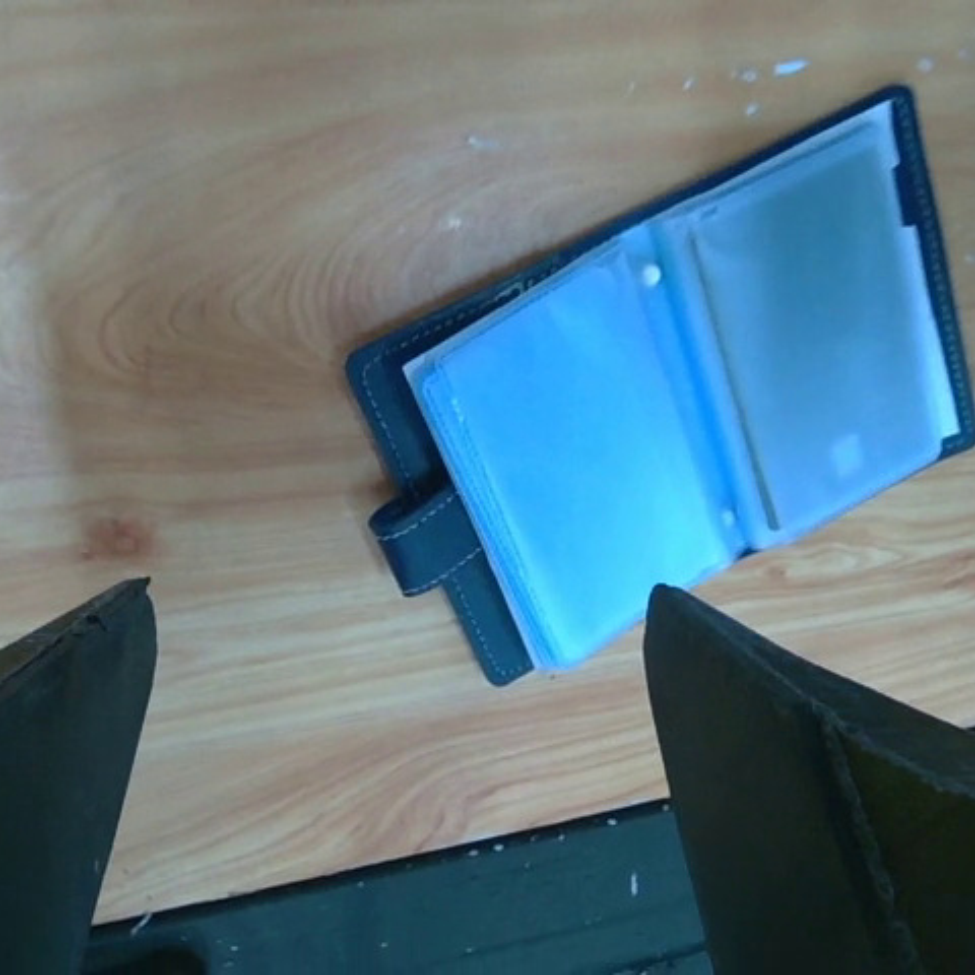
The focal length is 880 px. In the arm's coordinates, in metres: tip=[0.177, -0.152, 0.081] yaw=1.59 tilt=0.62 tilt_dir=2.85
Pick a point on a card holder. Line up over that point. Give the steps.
Card holder: at (667, 397)
Going straight down, the gripper lands at: (334, 478)
Gap right in the image ~ 0.082 m
Gap up in the image ~ 0.021 m
Image right, in the arm's axes = (cos(yaw), sin(yaw)) = (cos(1.59), sin(1.59)) = (-0.019, 1.000)
Image up, in the arm's axes = (-sin(yaw), cos(yaw)) = (-1.000, -0.019)
Move = gap right * image right + gap up * image up = 0.082 * (-0.019, 1.000) + 0.021 * (-1.000, -0.019) = (-0.023, 0.082) m
Goal = tip + move = (0.177, -0.152) + (-0.023, 0.082) = (0.154, -0.070) m
Distance to move = sqrt((-0.023)**2 + 0.082**2) = 0.085 m
Already lined up (within 0.02 m)? 0.085 >= 0.02, so no
